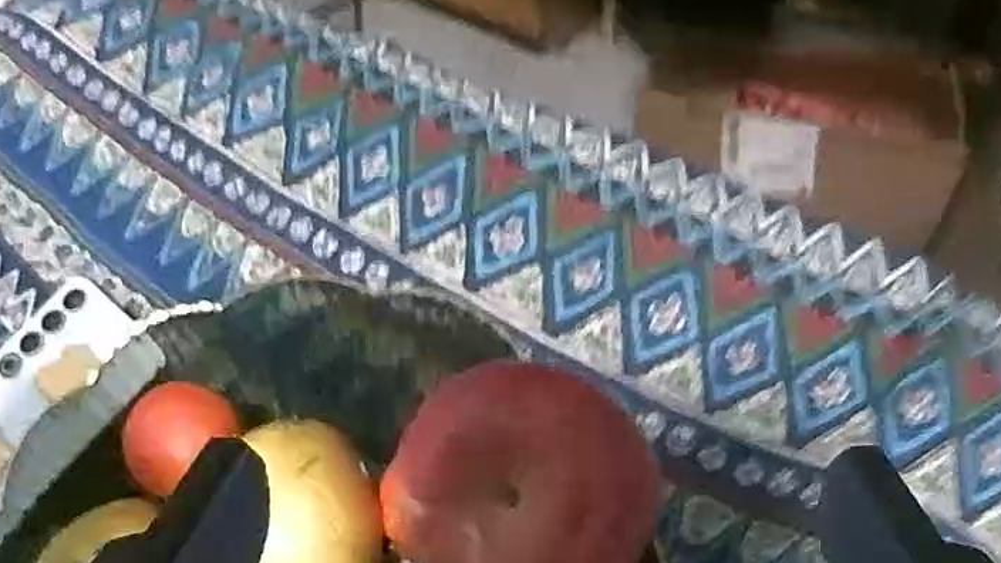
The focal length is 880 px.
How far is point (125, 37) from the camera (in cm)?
42.5
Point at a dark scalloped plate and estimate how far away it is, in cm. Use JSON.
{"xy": [336, 354], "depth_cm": 34.8}
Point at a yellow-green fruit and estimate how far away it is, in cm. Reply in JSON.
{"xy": [320, 559], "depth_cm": 24.9}
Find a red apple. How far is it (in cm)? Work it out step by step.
Position in the image: (518, 489)
Edges: (413, 420), (637, 562)
Size in the image = √((637 − 413)² + (562 − 420)²) = 265 px
Actual size ≈ 7.0 cm
Distance = focal length × actual size / size in the image = 880 × 7.0 / 265 = 23.2 cm
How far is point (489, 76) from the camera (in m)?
0.912
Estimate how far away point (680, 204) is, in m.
0.351
